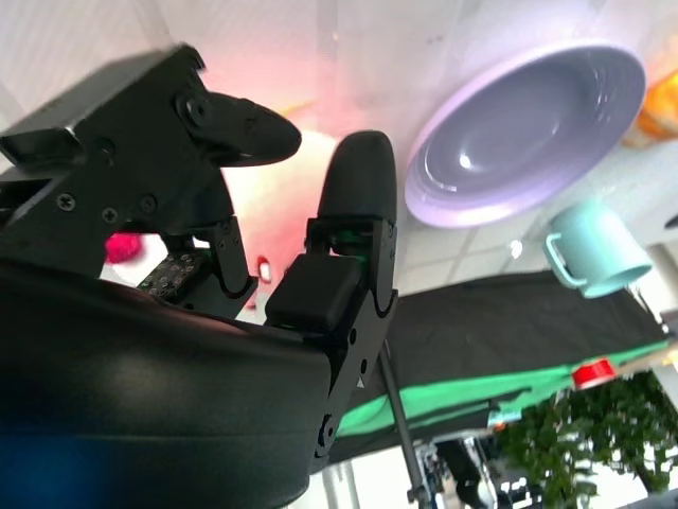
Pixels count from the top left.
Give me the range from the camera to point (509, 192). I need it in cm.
40.7 centimeters
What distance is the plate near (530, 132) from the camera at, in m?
0.354 meters
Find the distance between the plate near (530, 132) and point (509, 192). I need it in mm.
69 millimeters
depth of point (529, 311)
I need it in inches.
38.2 inches
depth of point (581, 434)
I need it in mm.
3805 millimeters
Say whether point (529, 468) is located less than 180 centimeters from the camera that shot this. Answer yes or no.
No
